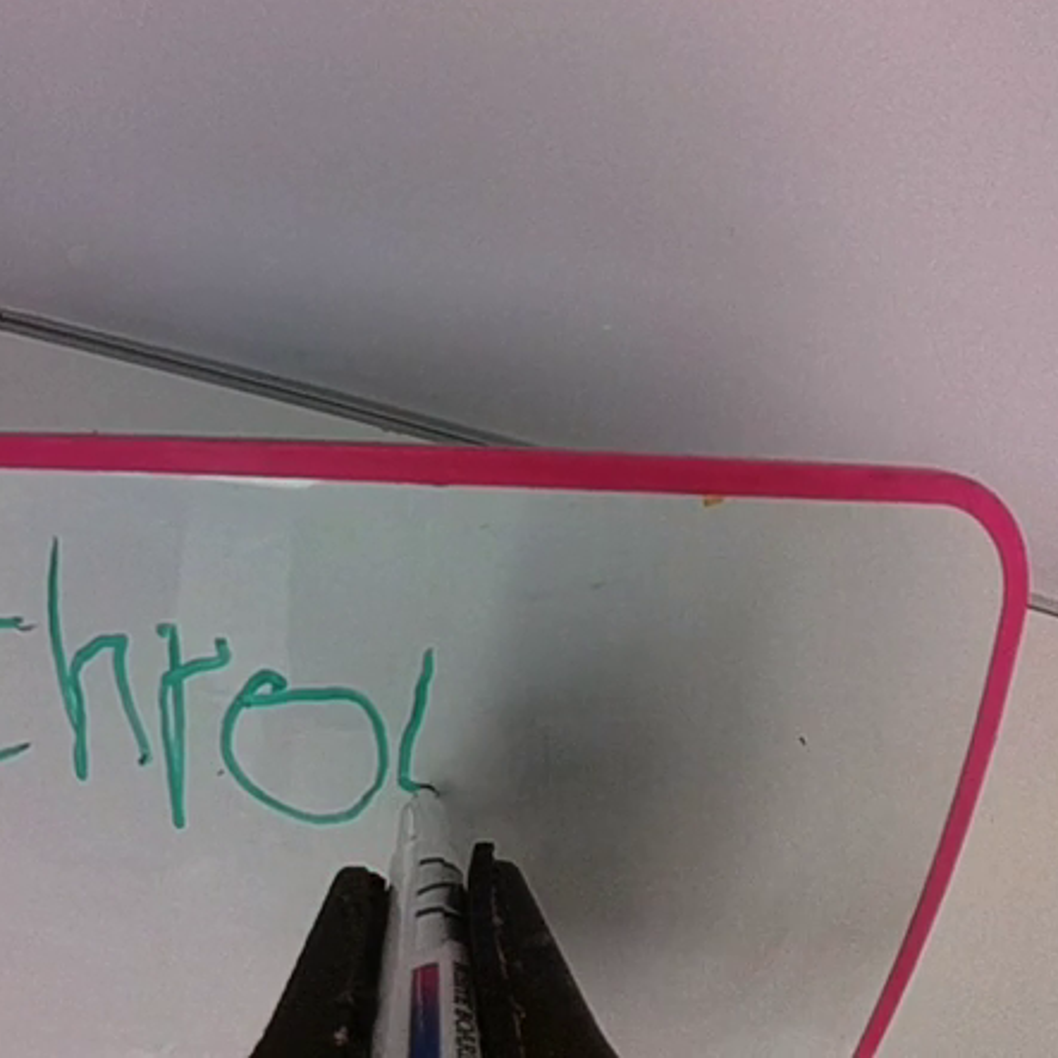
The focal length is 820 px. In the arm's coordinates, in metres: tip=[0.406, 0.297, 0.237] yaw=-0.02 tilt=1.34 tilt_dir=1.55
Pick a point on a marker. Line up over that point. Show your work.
Marker: at (423, 868)
Spot straight below the gripper: (440, 900)
Offset right in the picture ≈ -0.002 m
Offset up in the picture ≈ 0.002 m
Picture right, in the arm's axes = (cos(yaw), sin(yaw)) = (cos(-0.02), sin(-0.02)) = (1.000, -0.020)
Picture up, in the arm's axes = (-sin(yaw), cos(yaw)) = (0.020, 1.000)
Move = offset right × picture right + offset up × picture up = -0.002 × (1.000, -0.020) + 0.002 × (0.020, 1.000) = (-0.002, 0.002) m
Goal = tip + move = (0.406, 0.297) + (-0.002, 0.002) = (0.404, 0.299) m
Distance to move = √((-0.002)² + 0.002²) = 0.003 m
Already lined up (within 0.02 m)? 0.003 < 0.02, so yes
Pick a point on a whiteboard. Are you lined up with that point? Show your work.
Whiteboard: at (703, 700)
Spot straight below the gripper: (440, 900)
Offset right in the picture ≈ 0.046 m
Offset up in the picture ≈ 0.040 m
Picture right, in the arm's axes = (cos(yaw), sin(yaw)) = (cos(-0.02), sin(-0.02)) = (1.000, -0.020)
Picture up, in the arm's axes = (-sin(yaw), cos(yaw)) = (0.020, 1.000)
Move = offset right × picture right + offset up × picture up = 0.046 × (1.000, -0.020) + 0.040 × (0.020, 1.000) = (0.047, 0.039) m
Goal = tip + move = (0.406, 0.297) + (0.047, 0.039) = (0.453, 0.336) m
Distance to move = √(0.047² + 0.039²) = 0.061 m
Lined up (within 0.02 m)? 0.061 ≥ 0.02, so no
